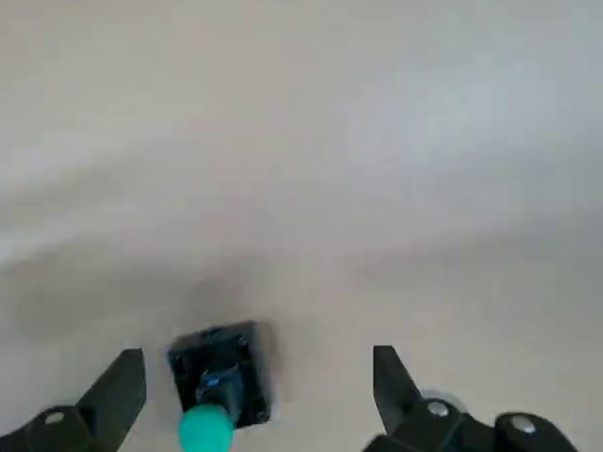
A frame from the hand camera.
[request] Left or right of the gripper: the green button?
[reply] Left for the green button.
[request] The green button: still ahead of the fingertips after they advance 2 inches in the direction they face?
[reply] Yes
